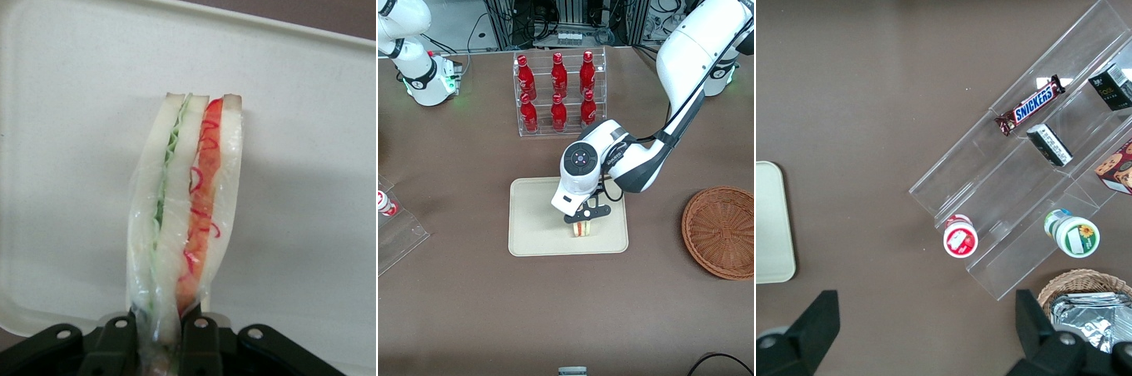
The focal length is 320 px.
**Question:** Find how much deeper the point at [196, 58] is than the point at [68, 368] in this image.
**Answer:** about 109 mm

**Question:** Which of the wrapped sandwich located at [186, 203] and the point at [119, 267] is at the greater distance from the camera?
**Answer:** the point at [119, 267]

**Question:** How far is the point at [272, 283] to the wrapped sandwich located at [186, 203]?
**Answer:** about 153 mm

